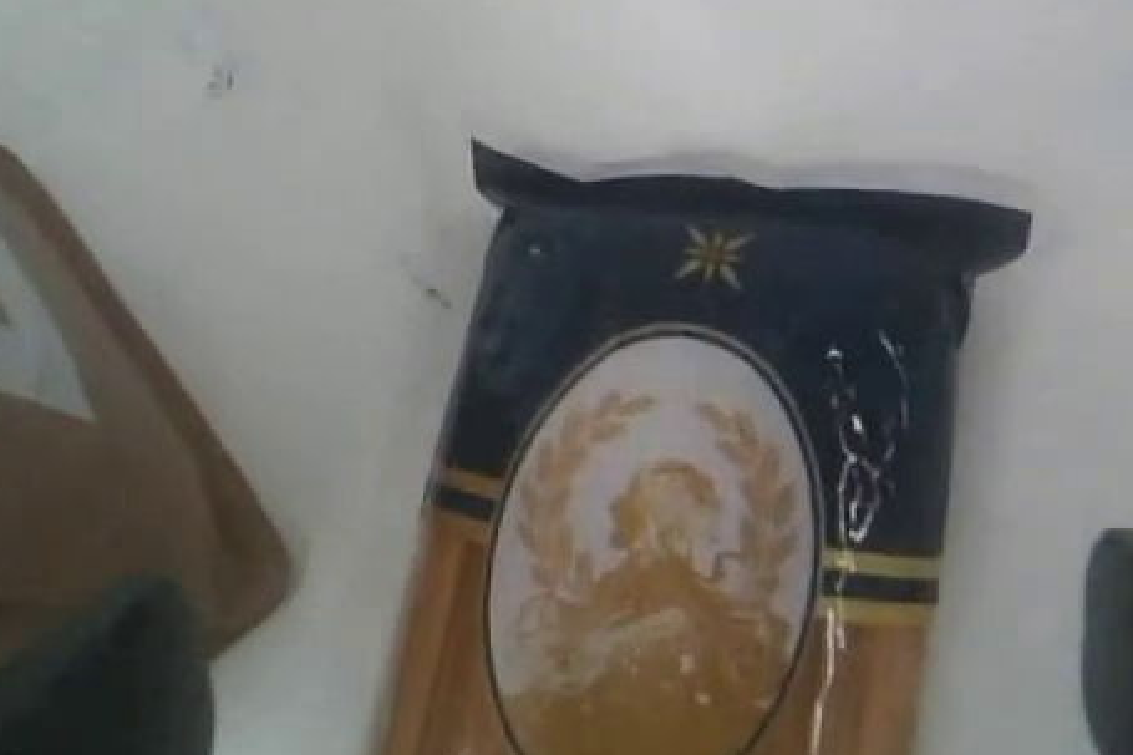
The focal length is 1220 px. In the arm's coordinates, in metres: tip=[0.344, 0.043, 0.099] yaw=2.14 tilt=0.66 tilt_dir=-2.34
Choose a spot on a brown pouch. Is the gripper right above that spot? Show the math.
Brown pouch: at (18, 457)
Spot straight below the gripper: (699, 665)
Error right in the picture ≈ -0.090 m
Error up in the picture ≈ 0.027 m
Picture right, in the arm's axes = (cos(yaw), sin(yaw)) = (cos(2.14), sin(2.14)) = (-0.539, 0.842)
Picture up, in the arm's axes = (-sin(yaw), cos(yaw)) = (-0.842, -0.539)
Move = error right × picture right + error up × picture up = -0.090 × (-0.539, 0.842) + 0.027 × (-0.842, -0.539) = (0.026, -0.090) m
Target = tip + move = (0.344, 0.043) + (0.026, -0.090) = (0.370, -0.047) m
Length of the move = √(0.026² + (-0.090)²) = 0.094 m
Lined up (within 0.02 m)? 0.094 ≥ 0.02, so no
